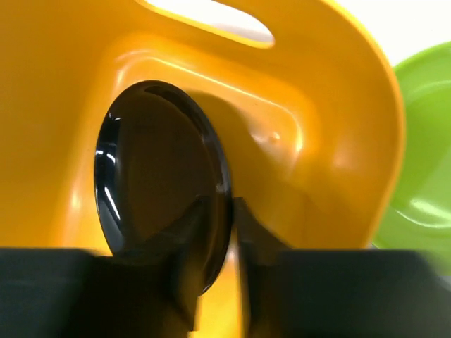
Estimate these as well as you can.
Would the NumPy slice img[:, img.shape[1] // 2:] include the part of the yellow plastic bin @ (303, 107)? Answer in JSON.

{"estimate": "yes"}

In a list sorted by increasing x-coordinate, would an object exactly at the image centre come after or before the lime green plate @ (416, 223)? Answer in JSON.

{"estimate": "before"}

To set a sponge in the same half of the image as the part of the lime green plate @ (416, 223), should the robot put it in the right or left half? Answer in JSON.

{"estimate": "right"}

